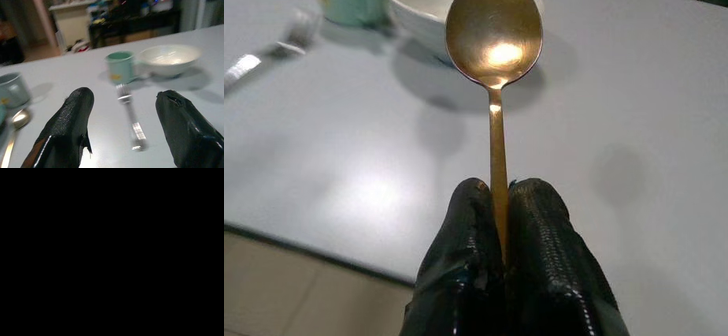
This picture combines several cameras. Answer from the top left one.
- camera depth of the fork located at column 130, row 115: 30.5 centimetres
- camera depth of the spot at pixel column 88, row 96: 9.1 centimetres
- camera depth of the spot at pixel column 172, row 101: 8.1 centimetres
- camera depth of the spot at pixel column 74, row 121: 6.4 centimetres
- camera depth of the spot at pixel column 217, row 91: 33.4 centimetres
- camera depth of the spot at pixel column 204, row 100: 31.4 centimetres
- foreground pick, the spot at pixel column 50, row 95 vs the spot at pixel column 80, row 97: the spot at pixel column 80, row 97
